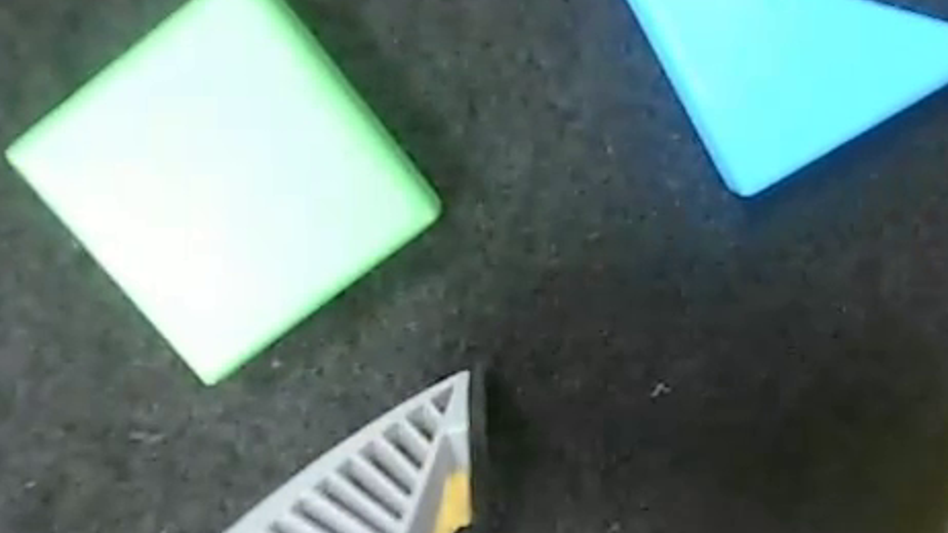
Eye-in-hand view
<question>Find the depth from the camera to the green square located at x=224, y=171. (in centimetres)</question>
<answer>Depth: 10.6 cm.</answer>
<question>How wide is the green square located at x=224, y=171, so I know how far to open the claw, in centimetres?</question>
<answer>Close to 3.6 cm.</answer>
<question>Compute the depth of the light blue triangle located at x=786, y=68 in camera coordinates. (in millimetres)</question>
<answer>Close to 105 mm.</answer>
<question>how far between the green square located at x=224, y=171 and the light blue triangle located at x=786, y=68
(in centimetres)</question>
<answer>Just about 6.5 cm.</answer>
